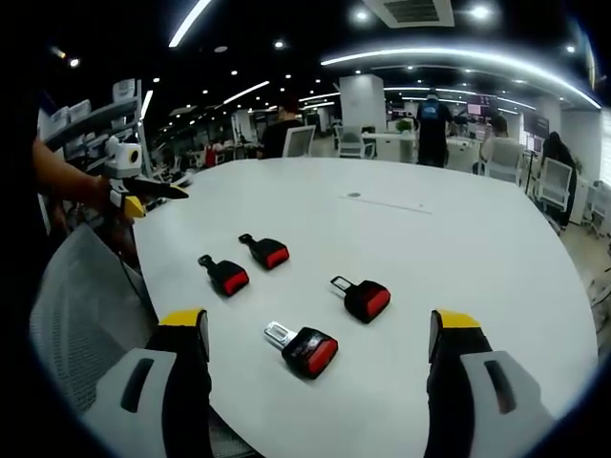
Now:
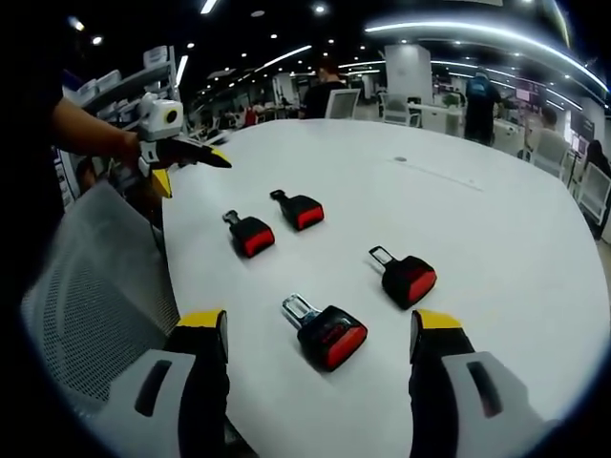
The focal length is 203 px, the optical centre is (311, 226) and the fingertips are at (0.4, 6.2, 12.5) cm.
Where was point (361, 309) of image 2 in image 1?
[330, 328]
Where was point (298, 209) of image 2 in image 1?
[266, 251]
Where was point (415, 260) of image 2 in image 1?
[370, 283]
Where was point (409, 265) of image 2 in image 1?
[365, 288]
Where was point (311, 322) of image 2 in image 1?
[291, 343]
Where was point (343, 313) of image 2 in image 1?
[316, 331]
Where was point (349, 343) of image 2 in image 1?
[325, 354]
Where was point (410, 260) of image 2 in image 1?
[365, 283]
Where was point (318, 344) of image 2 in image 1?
[299, 358]
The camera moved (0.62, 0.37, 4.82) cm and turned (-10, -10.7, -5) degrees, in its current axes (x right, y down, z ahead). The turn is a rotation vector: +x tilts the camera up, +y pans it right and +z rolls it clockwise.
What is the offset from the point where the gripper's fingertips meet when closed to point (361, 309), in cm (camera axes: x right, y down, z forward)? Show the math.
In image 1: (330, 328)
Lens distortion: too large to triangulate
Depth by eye ≈ 19.3 cm
Right of the camera ≈ 5.1 cm
Down from the camera ≈ 8.6 cm
Offset = (right, down, depth) − fingertips = (5.1, 8.6, 19.3) − (0.4, 6.2, 12.5) = (4.7, 2.4, 6.8) cm
Between the fingers? no
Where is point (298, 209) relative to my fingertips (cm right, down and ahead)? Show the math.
In image 1: (266, 251)
Lens distortion: small
With the camera's turn undone = (266, 251) rotated by (10, 10.7, 5) degrees = (304, 213)
Parallax in x = 304 − 298 = 6 px, too small to triangulate
Depth by eye ≈ 31.6 cm
Right of the camera = (x − centre x) × depth ÷ focal length = (298 − 311) × 31.6 ÷ 203 = -2.0 cm
Down from the camera = (y − centre y) × depth ÷ focal length = (209 − 226) × 31.6 ÷ 203 = -2.6 cm
Offset = (right, down, depth) − fingertips = (-2.0, -2.6, 31.6) − (0.4, 6.2, 12.5) = (-2.4, -8.8, 19.1) cm
Between the fingers? no
